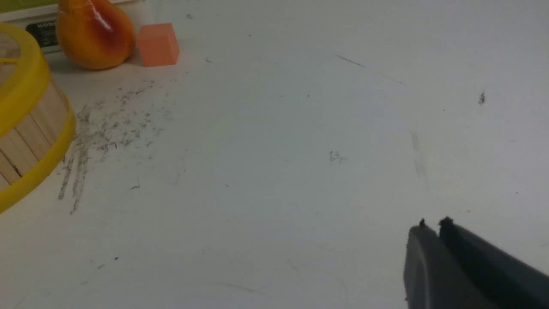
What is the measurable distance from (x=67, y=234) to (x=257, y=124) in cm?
17.8

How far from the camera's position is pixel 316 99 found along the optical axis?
0.38 metres

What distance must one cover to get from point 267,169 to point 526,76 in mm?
262

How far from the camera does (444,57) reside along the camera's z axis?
405 mm

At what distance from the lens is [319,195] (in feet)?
0.95

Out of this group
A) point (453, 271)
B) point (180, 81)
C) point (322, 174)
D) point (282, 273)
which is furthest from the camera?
point (180, 81)

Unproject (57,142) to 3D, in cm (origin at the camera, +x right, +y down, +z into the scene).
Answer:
(-19.3, -1.4, 34.6)

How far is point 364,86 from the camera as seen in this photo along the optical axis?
385 millimetres

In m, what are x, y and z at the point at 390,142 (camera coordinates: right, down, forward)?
(0.095, -0.013, 0.323)

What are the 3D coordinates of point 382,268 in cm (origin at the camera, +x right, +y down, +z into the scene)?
(6.7, 6.9, 24.3)

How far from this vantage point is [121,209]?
303mm

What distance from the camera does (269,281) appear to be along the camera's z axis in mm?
246

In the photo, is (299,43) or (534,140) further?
(299,43)

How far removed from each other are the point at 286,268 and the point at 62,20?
35.8cm

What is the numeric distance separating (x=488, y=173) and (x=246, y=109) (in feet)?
0.70

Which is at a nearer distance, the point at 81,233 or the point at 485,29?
the point at 81,233

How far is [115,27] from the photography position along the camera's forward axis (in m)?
0.43

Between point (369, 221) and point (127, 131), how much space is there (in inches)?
9.55

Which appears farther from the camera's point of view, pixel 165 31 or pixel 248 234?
pixel 165 31

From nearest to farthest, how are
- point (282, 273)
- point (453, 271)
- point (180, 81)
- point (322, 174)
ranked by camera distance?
point (453, 271) < point (282, 273) < point (322, 174) < point (180, 81)

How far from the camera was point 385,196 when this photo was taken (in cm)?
28.3

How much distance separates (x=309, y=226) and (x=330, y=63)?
0.706 feet

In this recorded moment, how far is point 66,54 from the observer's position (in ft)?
1.45
